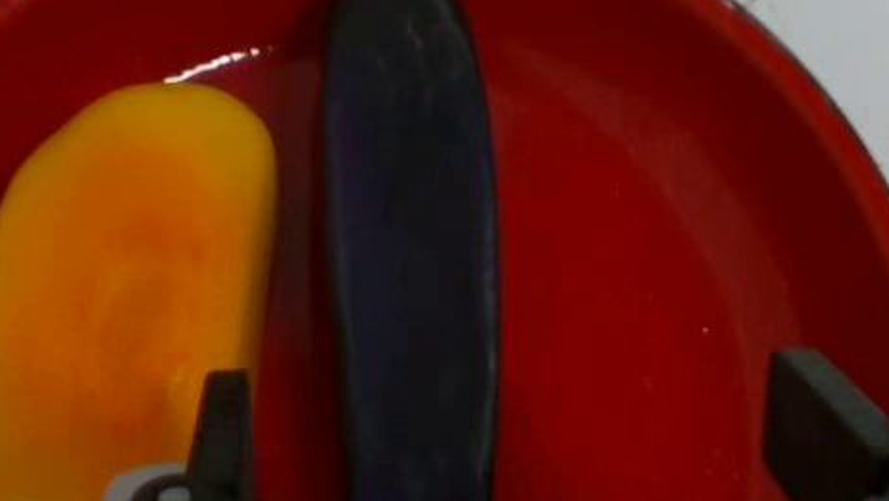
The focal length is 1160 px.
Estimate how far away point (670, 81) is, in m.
0.275
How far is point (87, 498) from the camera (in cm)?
21.2
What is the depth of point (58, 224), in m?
0.232
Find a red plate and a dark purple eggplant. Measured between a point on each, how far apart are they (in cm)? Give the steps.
Red plate: pixel (703, 220), depth ≈ 27.5 cm
Dark purple eggplant: pixel (406, 124), depth ≈ 24.9 cm
Gap across the image ≈ 7.4 cm
Depth gap = 27.5 − 24.9 = 2.6 cm
Distance = √(gap across the image² + depth gap²) = √(7.4² + 2.6²) = 7.8 cm
